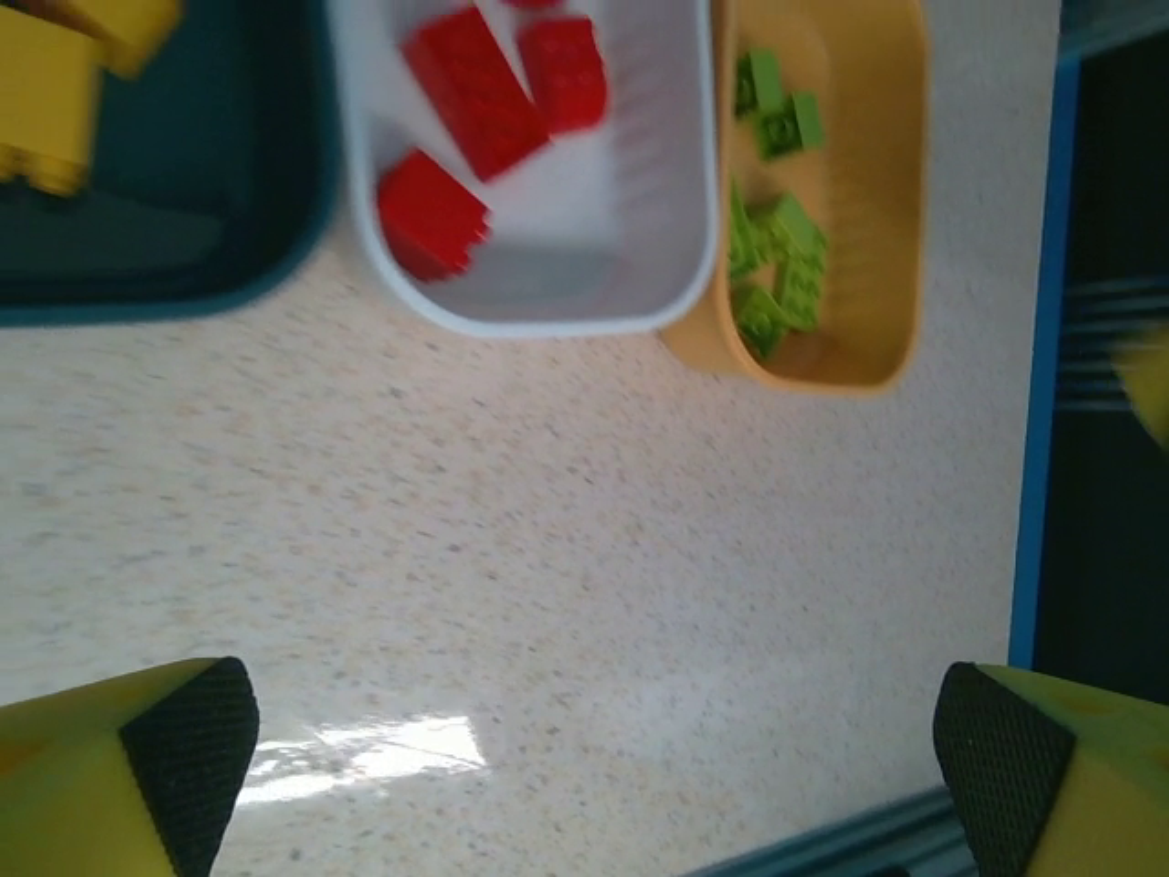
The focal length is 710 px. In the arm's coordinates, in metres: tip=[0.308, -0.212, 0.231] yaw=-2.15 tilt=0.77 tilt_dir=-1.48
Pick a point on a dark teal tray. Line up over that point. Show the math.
Dark teal tray: at (205, 205)
Where the gripper would land: (250, 514)
Gap right in the picture ≈ -0.015 m
Gap up in the picture ≈ 0.114 m
Picture right, in the arm's axes = (cos(yaw), sin(yaw)) = (cos(-2.15), sin(-2.15)) = (-0.547, -0.837)
Picture up, in the arm's axes = (-sin(yaw), cos(yaw)) = (0.837, -0.547)
Move = gap right × picture right + gap up × picture up = -0.015 × (-0.547, -0.837) + 0.114 × (0.837, -0.547) = (0.104, -0.050) m
New position = tip + move = (0.308, -0.212) + (0.104, -0.050) = (0.412, -0.262) m
Length of the move = √(0.104² + (-0.050)²) = 0.115 m
Lined up to begin with (within 0.02 m)? 0.115 ≥ 0.02, so no
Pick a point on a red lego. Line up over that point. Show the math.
Red lego: at (488, 114)
Where the gripper would land: (250, 514)
Gap right in the picture ≈ 0.088 m
Gap up in the picture ≈ 0.164 m
Picture right, in the arm's axes = (cos(yaw), sin(yaw)) = (cos(-2.15), sin(-2.15)) = (-0.547, -0.837)
Picture up, in the arm's axes = (-sin(yaw), cos(yaw)) = (0.837, -0.547)
Move = gap right × picture right + gap up × picture up = 0.088 × (-0.547, -0.837) + 0.164 × (0.837, -0.547) = (0.089, -0.163) m
New position = tip + move = (0.308, -0.212) + (0.089, -0.163) = (0.397, -0.375) m
Length of the move = √(0.089² + (-0.163)²) = 0.186 m
Lined up to begin with (within 0.02 m)? 0.186 ≥ 0.02, so no
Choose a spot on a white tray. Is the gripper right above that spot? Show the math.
White tray: at (603, 242)
Where the gripper would land: (250, 514)
Gap right in the picture ≈ 0.162 m
Gap up in the picture ≈ 0.125 m
Picture right, in the arm's axes = (cos(yaw), sin(yaw)) = (cos(-2.15), sin(-2.15)) = (-0.547, -0.837)
Picture up, in the arm's axes = (-sin(yaw), cos(yaw)) = (0.837, -0.547)
Move = gap right × picture right + gap up × picture up = 0.162 × (-0.547, -0.837) + 0.125 × (0.837, -0.547) = (0.016, -0.204) m
New position = tip + move = (0.308, -0.212) + (0.016, -0.204) = (0.324, -0.416) m
Length of the move = √(0.016² + (-0.204)²) = 0.205 m
Lined up (within 0.02 m)? 0.205 ≥ 0.02, so no
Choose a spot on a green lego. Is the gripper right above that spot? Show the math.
Green lego: at (757, 311)
Where the gripper would land: (250, 514)
Gap right in the picture ≈ 0.257 m
Gap up in the picture ≈ 0.098 m
Picture right, in the arm's axes = (cos(yaw), sin(yaw)) = (cos(-2.15), sin(-2.15)) = (-0.547, -0.837)
Picture up, in the arm's axes = (-sin(yaw), cos(yaw)) = (0.837, -0.547)
Move = gap right × picture right + gap up × picture up = 0.257 × (-0.547, -0.837) + 0.098 × (0.837, -0.547) = (-0.059, -0.269) m
New position = tip + move = (0.308, -0.212) + (-0.059, -0.269) = (0.249, -0.481) m
Length of the move = √((-0.059)² + (-0.269)²) = 0.275 m
Lined up (within 0.02 m)? 0.275 ≥ 0.02, so no
